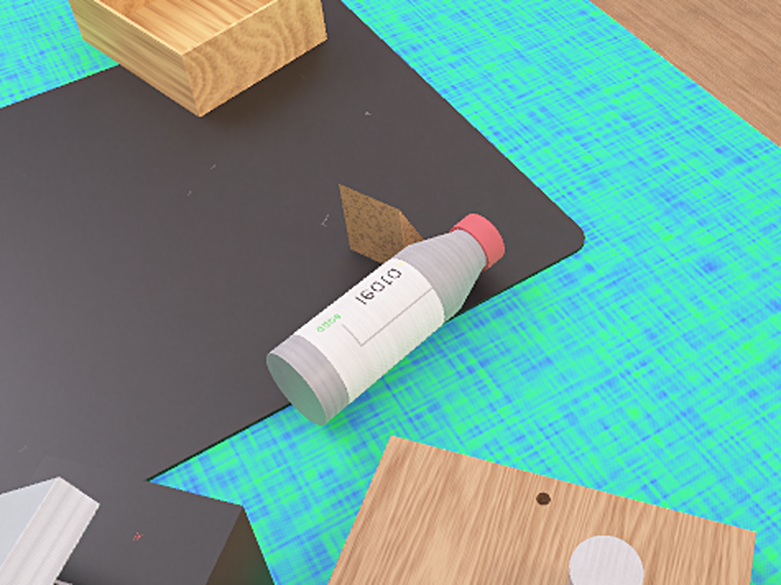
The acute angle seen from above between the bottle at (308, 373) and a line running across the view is 44 degrees.
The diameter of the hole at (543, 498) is 0.6 cm.
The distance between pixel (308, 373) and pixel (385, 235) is 10.9 cm.
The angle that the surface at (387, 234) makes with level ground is 90 degrees.
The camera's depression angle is 49 degrees.
